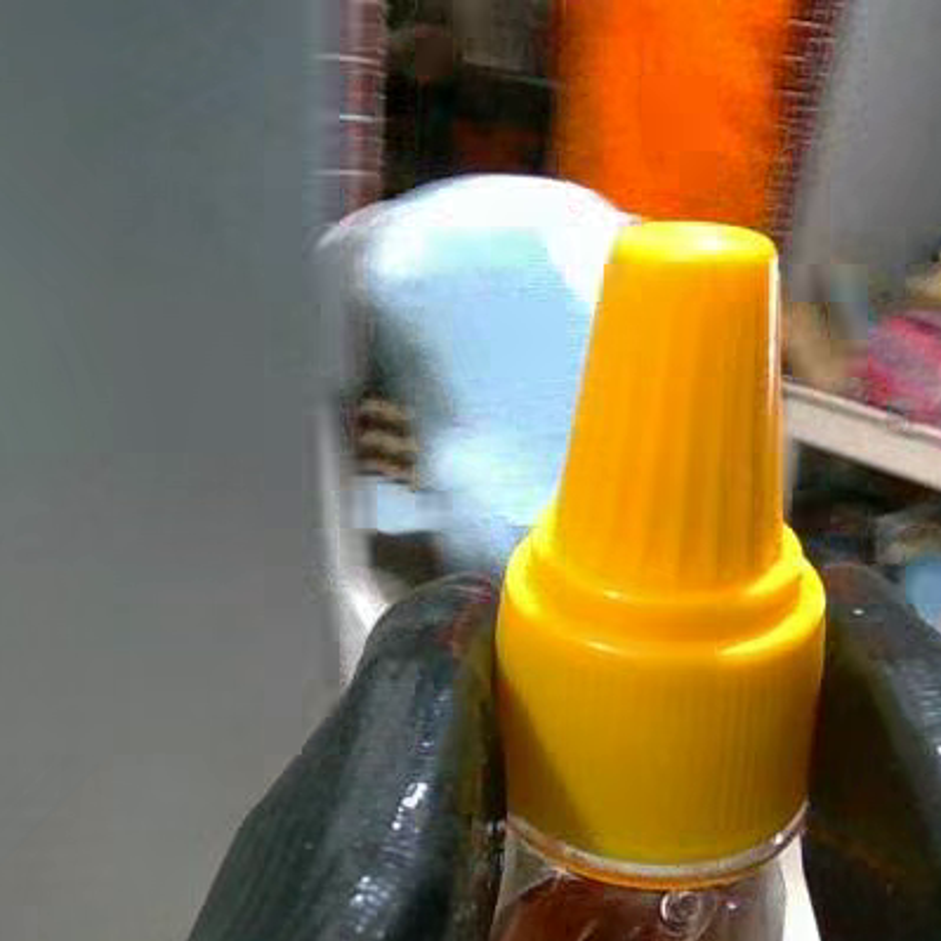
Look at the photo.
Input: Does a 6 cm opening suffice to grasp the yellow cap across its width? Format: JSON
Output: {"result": true}
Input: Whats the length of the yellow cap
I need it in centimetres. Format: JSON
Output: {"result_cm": 5.1}
